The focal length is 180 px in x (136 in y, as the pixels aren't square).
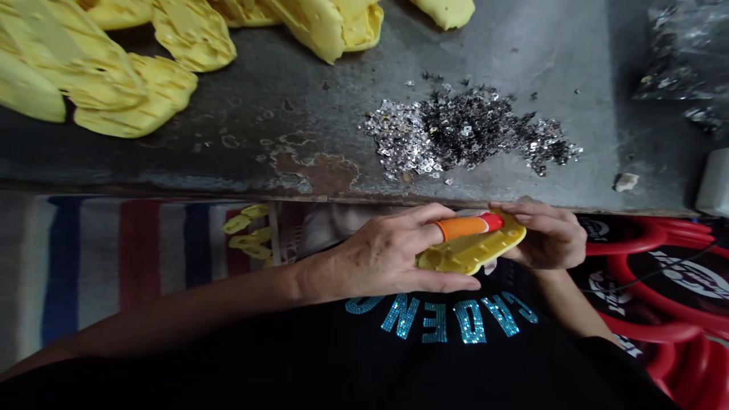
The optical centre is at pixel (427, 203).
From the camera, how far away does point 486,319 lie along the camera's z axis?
0.491ft

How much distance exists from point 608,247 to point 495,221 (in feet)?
1.93

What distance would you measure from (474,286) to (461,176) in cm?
16.9

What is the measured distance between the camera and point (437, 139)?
0.758 feet

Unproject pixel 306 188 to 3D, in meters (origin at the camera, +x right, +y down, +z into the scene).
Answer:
(-0.142, -0.024, 0.216)

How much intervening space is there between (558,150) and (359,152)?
27.7 cm

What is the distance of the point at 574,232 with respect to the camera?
5.46 inches

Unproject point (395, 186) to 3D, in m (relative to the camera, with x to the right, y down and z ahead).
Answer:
(-0.041, -0.029, 0.232)

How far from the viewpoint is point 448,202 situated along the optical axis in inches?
9.45

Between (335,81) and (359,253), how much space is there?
0.28 metres

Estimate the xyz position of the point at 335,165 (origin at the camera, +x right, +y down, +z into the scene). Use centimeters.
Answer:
(-11.3, -6.1, 22.4)

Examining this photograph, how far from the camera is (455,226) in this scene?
0.457 ft

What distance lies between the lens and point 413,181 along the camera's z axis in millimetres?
236

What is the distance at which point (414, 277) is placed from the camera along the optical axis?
14.0 cm

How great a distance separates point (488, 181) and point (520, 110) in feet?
0.50

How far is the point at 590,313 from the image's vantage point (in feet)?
0.76

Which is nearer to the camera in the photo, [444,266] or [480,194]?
[444,266]

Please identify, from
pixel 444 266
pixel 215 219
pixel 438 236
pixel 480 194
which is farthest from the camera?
pixel 215 219

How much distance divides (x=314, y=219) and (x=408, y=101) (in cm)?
30.6

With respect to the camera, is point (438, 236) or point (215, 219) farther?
point (215, 219)

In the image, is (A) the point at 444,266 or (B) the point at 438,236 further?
(A) the point at 444,266

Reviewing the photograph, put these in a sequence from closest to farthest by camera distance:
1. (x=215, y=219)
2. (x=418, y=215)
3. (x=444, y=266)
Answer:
1. (x=418, y=215)
2. (x=444, y=266)
3. (x=215, y=219)

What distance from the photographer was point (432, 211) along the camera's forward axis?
0.541 feet
